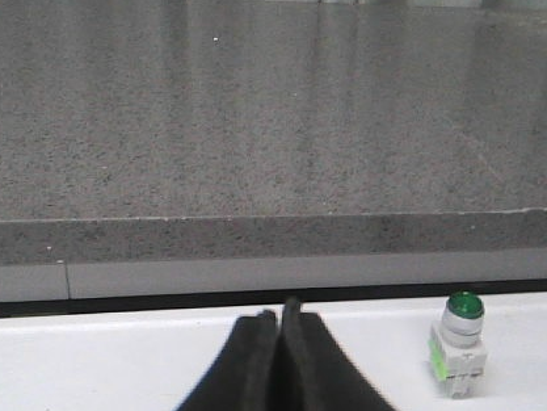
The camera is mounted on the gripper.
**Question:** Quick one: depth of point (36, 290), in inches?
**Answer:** 19.9 in

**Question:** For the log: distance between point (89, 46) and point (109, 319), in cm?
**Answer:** 38.6 cm

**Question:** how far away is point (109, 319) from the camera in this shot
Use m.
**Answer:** 0.521 m

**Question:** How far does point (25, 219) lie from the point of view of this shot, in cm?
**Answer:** 46.6 cm

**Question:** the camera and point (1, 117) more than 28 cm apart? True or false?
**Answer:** True

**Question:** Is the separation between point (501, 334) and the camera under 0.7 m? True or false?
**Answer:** True

